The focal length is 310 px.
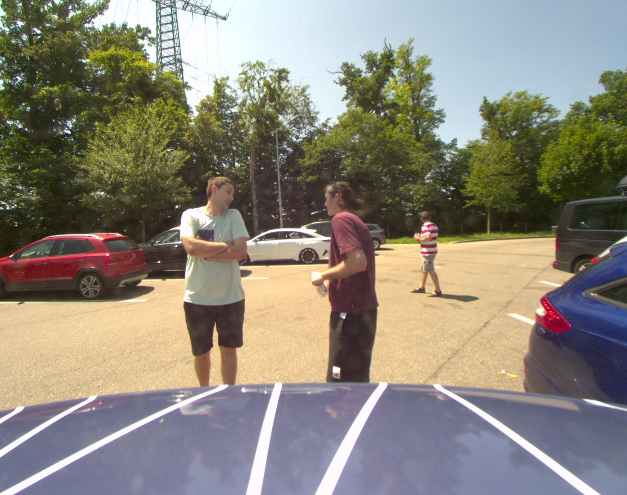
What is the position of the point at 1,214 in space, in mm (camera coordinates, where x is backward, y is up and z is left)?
(-16856, 1996, 19238)

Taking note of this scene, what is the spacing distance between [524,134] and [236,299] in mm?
49026

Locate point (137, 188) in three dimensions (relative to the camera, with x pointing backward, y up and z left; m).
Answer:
(-14.46, 2.97, 8.88)

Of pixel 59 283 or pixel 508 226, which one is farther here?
pixel 508 226

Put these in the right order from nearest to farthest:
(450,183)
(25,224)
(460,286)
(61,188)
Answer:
(460,286) → (25,224) → (61,188) → (450,183)

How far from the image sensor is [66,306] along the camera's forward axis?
645cm

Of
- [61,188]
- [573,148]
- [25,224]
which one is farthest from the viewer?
[573,148]

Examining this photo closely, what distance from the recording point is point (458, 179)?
117 ft

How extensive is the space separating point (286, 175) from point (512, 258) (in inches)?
732

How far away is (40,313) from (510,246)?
72.6 ft

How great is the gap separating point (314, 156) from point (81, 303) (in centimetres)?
2326

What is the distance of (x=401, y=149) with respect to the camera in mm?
29881

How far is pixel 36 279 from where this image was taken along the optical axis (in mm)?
6314

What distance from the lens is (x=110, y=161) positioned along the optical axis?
14.8 m

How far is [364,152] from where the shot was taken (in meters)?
29.4

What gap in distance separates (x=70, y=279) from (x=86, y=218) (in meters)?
15.9

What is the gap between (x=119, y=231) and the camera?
1997cm

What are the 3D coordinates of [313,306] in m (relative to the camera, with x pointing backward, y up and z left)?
(-1.98, -0.37, 0.02)

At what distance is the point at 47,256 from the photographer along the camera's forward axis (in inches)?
251

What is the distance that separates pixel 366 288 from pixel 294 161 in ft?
93.3

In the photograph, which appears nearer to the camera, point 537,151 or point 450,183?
point 450,183

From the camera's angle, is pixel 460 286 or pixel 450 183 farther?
pixel 450 183

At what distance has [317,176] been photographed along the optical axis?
1024 inches
